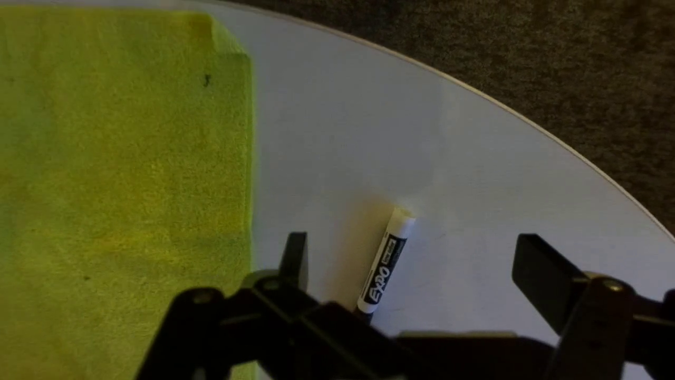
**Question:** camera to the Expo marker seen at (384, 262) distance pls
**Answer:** 31.1 centimetres or so.

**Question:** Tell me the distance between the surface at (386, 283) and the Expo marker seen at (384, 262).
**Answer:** ~2.3 centimetres

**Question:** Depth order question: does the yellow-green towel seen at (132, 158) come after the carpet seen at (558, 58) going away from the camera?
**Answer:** No

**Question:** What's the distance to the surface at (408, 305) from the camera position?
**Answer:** That's 33.6 centimetres.

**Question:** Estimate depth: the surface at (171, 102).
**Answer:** The surface at (171, 102) sits about 29.0 centimetres away.

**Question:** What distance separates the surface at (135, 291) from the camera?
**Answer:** 35.1 centimetres or so.

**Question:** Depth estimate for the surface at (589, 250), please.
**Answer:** I'd estimate 30.5 centimetres.

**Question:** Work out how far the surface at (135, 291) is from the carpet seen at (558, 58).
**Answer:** I get 96.4 centimetres.

